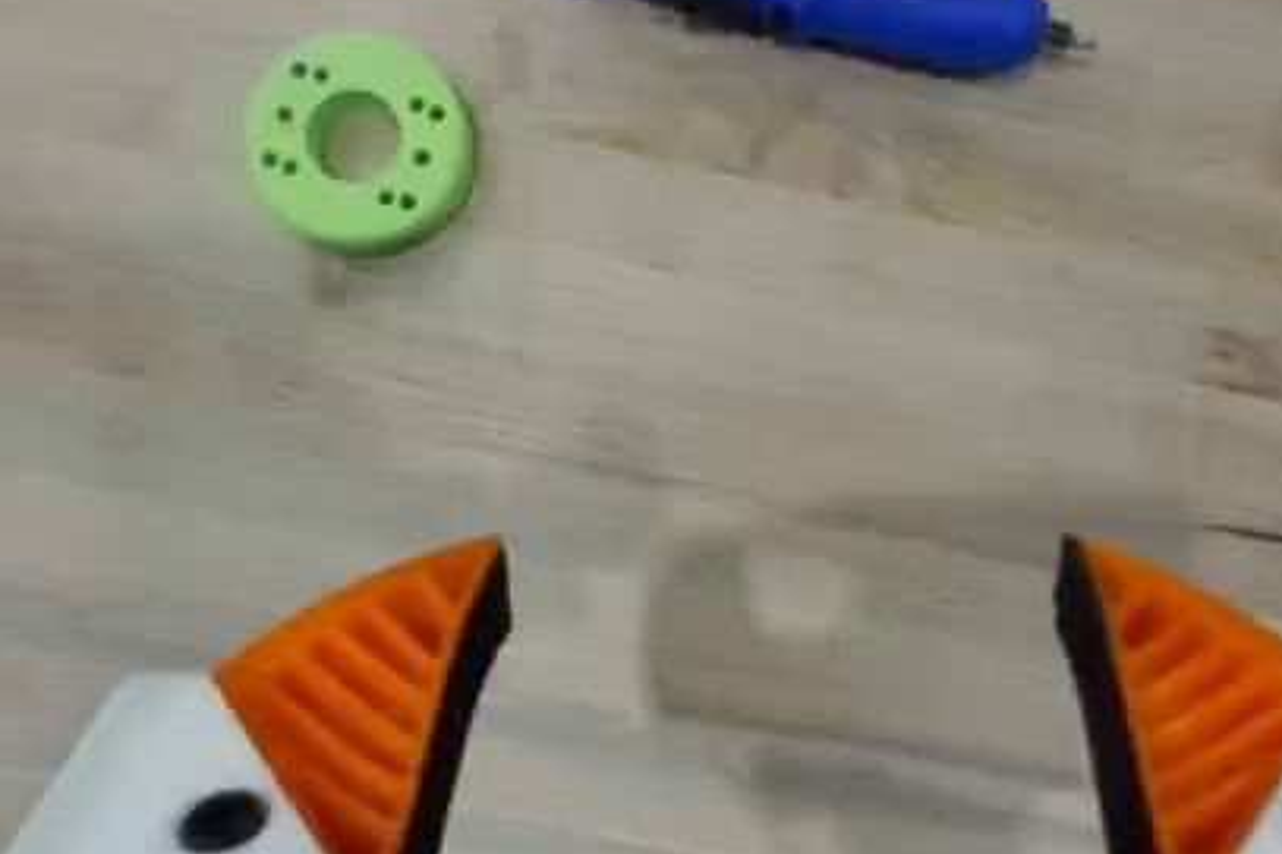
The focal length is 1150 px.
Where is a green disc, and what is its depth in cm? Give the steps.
Pixel: (376, 215)
Edges: (247, 143), (474, 143)
Size in the image = 474 - 247 = 227 px
True size: about 9.0 cm
Distance from the camera = focal length * true size / size in the image = 1150 * 9.0 / 227 = 45.6 cm
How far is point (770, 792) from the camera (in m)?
0.482
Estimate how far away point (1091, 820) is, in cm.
48.8
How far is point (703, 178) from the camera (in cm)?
49.0
